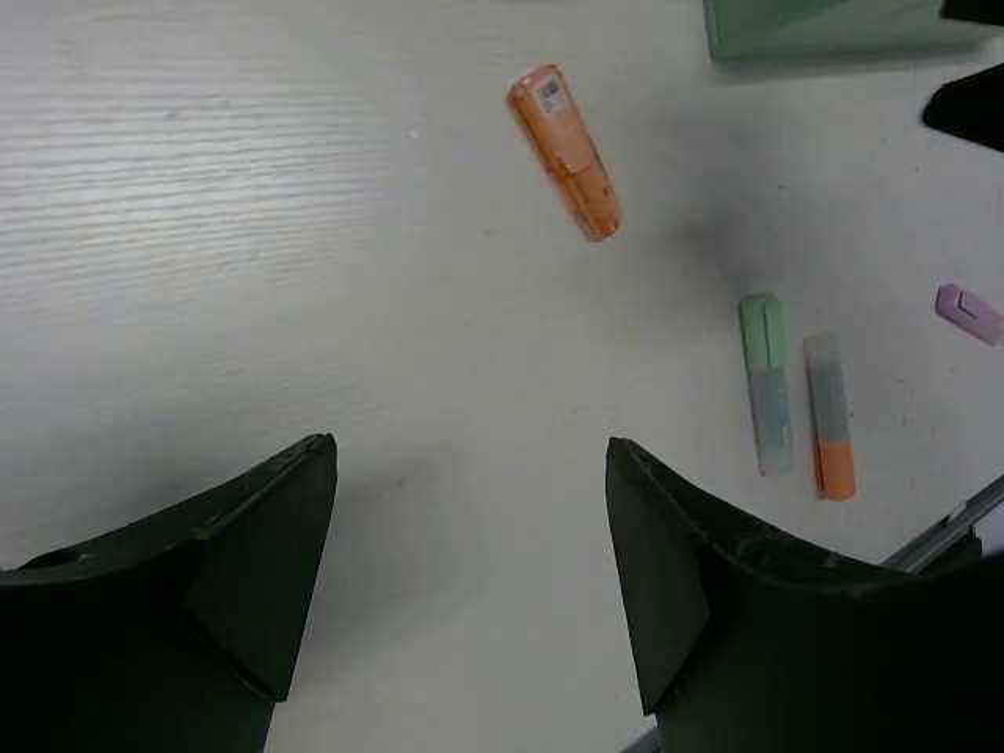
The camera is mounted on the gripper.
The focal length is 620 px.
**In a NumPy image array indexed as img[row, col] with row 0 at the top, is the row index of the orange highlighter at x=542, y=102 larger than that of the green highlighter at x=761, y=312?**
no

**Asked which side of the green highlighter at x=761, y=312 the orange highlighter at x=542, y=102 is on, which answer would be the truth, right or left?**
left

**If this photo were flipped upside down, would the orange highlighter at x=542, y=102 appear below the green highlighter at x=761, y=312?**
yes

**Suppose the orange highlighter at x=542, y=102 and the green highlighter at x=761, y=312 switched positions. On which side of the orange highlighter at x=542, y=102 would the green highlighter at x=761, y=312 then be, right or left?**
left

